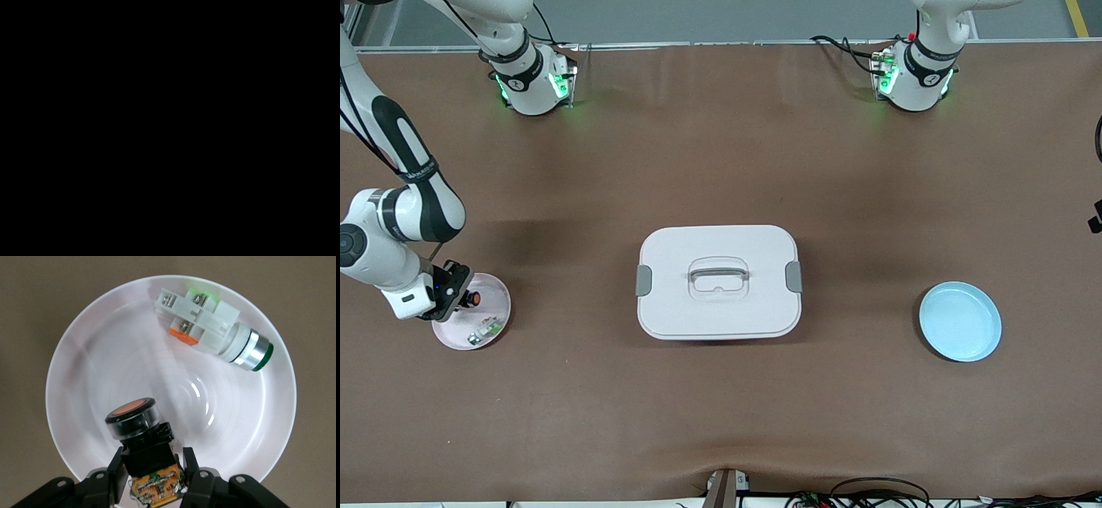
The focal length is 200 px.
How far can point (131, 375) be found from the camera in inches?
6.33

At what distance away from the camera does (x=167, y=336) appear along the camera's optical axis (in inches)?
6.10

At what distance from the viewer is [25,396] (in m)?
0.16

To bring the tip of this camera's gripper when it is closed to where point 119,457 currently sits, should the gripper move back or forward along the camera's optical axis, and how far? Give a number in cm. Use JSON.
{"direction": "back", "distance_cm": 2.5}

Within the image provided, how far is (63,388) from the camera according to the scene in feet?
0.50

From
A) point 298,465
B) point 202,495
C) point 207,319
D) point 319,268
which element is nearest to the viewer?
point 202,495

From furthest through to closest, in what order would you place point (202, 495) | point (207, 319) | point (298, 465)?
point (298, 465) > point (207, 319) > point (202, 495)

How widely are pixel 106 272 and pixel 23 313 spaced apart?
2.75 inches

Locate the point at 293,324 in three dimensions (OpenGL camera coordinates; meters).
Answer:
(0.098, 0.046, -0.159)

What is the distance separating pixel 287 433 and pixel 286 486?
0.07 meters

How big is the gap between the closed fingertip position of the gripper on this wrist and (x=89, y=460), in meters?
0.05

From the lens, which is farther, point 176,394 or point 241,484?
point 176,394

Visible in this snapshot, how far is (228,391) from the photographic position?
16.3 centimetres

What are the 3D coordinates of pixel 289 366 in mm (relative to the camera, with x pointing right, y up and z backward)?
(86, 12, -144)

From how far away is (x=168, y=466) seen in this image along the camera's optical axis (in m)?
0.13

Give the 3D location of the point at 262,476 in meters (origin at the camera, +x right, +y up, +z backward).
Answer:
(0.072, -0.072, -0.155)

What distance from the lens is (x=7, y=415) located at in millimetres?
165

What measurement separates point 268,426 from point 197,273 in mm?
130

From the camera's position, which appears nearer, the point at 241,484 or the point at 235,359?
the point at 241,484

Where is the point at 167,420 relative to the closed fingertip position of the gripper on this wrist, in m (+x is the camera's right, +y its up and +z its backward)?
(0.010, 0.029, -0.002)

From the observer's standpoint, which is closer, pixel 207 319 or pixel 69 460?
pixel 207 319

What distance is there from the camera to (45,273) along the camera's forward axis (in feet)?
0.49

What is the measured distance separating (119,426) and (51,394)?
64 millimetres

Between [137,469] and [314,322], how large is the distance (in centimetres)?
17.1

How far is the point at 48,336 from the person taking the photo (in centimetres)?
15.6

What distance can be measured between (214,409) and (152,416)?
6.0cm

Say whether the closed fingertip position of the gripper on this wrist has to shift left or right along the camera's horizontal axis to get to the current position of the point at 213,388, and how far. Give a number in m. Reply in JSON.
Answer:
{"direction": "right", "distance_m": 0.047}
